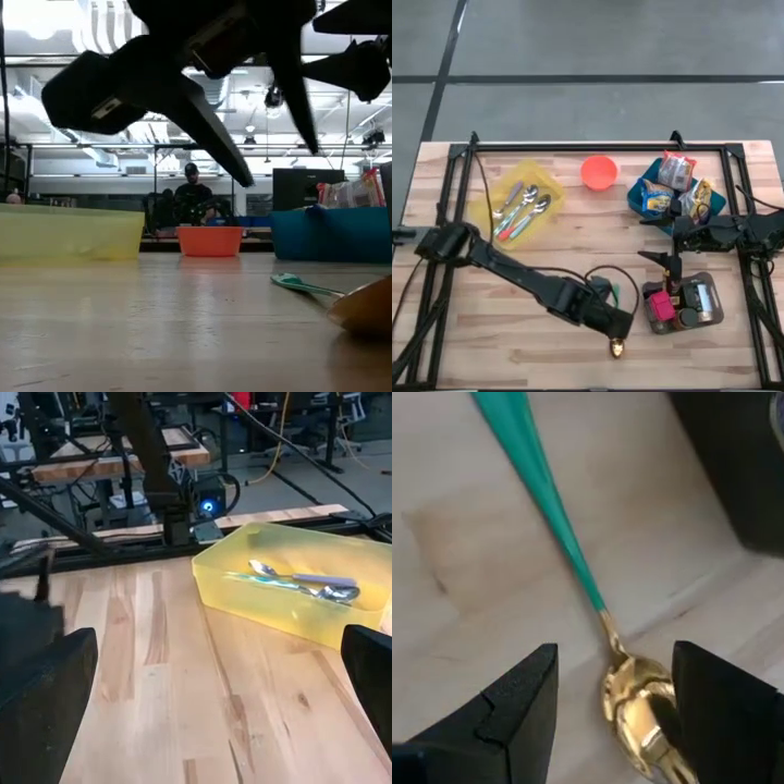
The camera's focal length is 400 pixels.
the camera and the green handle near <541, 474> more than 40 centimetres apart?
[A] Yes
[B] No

[B]

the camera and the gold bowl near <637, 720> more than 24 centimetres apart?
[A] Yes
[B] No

[B]

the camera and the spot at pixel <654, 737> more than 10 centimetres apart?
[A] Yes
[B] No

[A]

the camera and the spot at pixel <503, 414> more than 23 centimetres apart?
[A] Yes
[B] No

[B]

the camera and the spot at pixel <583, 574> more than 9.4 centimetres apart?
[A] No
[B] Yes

[B]

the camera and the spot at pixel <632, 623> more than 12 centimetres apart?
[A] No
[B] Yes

[B]

